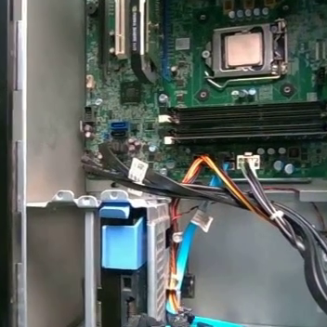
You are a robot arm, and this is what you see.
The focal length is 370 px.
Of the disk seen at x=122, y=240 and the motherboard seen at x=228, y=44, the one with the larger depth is the motherboard.
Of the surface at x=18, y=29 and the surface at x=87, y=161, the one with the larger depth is the surface at x=87, y=161.
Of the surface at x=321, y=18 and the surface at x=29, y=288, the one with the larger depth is the surface at x=321, y=18.
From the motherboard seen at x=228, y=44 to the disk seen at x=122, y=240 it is 22.4 cm.
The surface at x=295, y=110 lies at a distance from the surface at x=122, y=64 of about 17.2 cm.
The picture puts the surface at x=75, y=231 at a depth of 35.4 cm.
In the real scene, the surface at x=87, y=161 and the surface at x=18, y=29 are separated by 14.8 cm, point to point.
